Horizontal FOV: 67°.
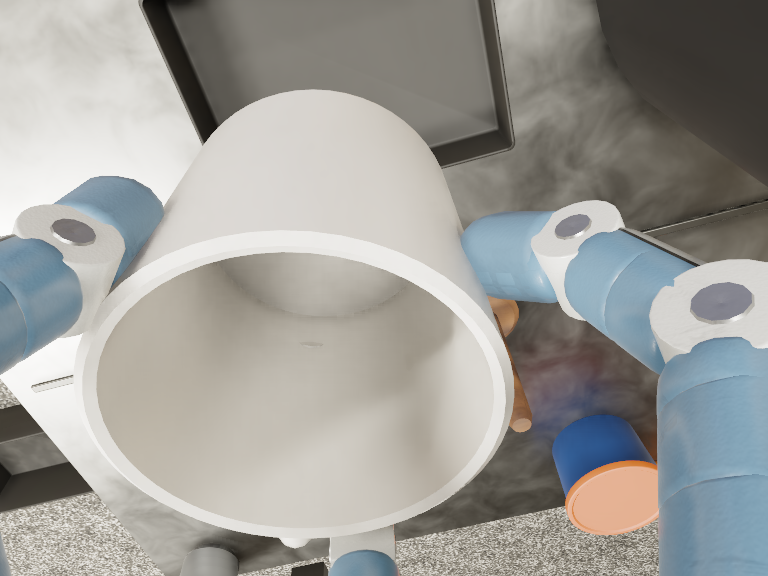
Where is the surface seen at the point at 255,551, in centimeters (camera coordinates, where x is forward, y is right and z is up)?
(81.2, -18.1, -37.2)

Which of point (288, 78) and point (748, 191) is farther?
point (748, 191)

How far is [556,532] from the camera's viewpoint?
6.752 feet

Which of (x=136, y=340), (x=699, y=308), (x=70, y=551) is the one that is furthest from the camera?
(x=70, y=551)

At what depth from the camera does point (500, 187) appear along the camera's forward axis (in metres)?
0.537

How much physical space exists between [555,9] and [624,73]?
7.6 cm

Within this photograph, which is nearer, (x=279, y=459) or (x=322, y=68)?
(x=279, y=459)

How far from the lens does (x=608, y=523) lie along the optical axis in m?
0.677

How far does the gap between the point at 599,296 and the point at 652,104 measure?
447 millimetres

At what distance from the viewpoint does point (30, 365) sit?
61.9 centimetres

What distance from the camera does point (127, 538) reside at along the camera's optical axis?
1.954 m

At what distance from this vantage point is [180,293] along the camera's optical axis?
0.159 metres

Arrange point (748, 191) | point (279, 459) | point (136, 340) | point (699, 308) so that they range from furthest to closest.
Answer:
point (748, 191) > point (279, 459) > point (136, 340) > point (699, 308)

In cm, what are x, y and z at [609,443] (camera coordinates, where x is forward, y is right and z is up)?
(65.9, 25.8, -17.8)

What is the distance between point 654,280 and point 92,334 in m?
0.092

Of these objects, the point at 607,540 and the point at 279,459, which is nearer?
the point at 279,459

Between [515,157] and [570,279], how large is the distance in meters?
0.448

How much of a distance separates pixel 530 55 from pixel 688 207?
0.224m

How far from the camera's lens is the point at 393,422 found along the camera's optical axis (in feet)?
0.515

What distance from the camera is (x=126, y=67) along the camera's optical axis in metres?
0.465

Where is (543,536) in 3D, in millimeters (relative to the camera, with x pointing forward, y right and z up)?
(2067, 573, -892)

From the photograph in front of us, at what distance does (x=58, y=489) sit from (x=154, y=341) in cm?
182.6

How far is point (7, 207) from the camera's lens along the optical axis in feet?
1.715
